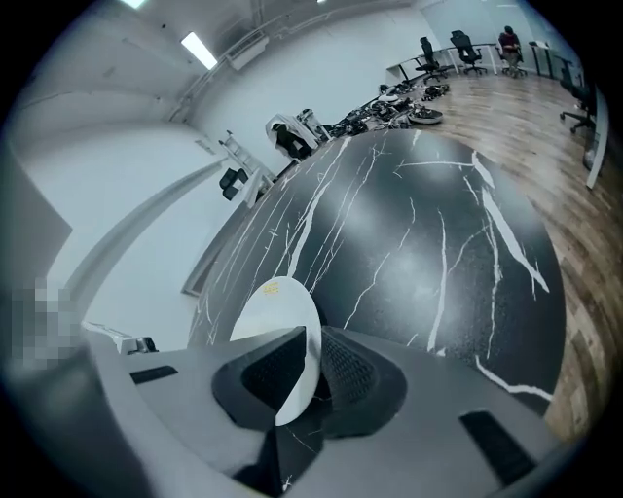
Taking depth into account, what's the distance between the spot at pixel <190, 217> and the spot at pixel <382, 149>? Tell me briefly.
~2.015 metres
Kindly provide the distance between the spot at pixel <443, 294> and the spot at pixel <215, 173>. Tell me briefly.
They're about 3.473 metres apart.
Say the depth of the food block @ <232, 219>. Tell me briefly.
I can't find the food block in this picture.
Find the plate. Give the pixel, then the depth in m.
<277, 310>, 0.148 metres
Distance between the desk @ <437, 244> and the spot at pixel <306, 280> please
Tell me briefly.
Around 0.128 metres, point to point.
